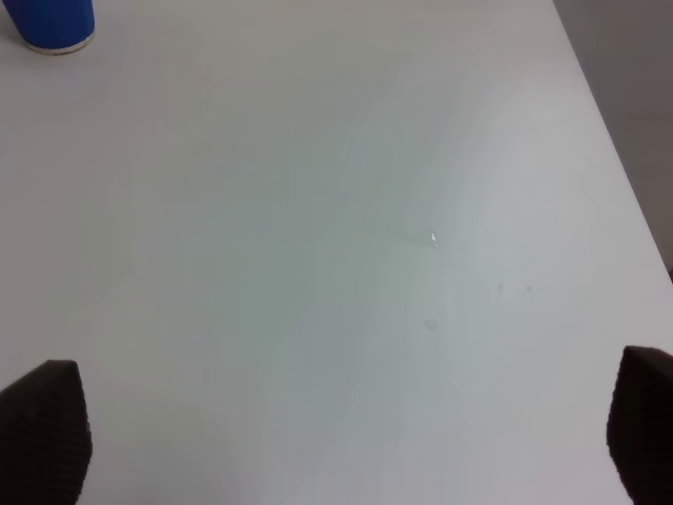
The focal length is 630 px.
At what distance from the camera does the spot at 48,286 appear?
a: 227 millimetres
b: 136 millimetres
c: 379 millimetres
c
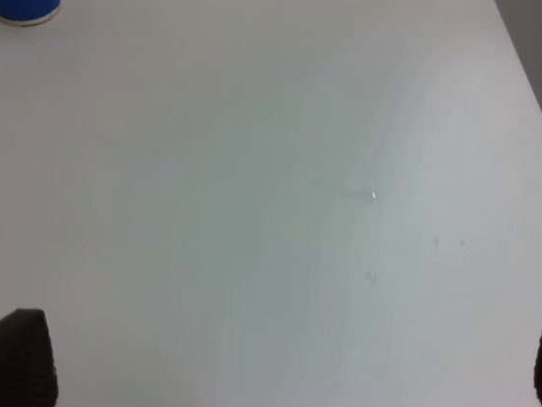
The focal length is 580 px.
At what distance from the camera does the spot at 221,225 appear?
a: 396 millimetres
b: 615 millimetres
c: 956 millimetres
a
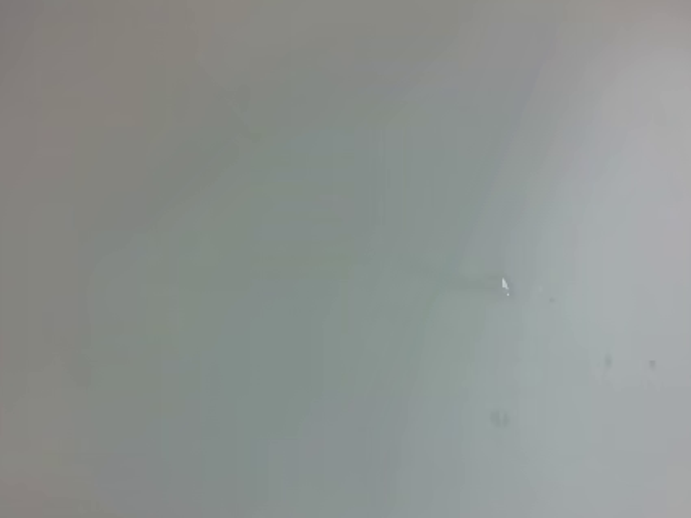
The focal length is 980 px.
At what distance from the camera does the spot at 324,421 appear?
a: 370 millimetres
b: 702 millimetres
a
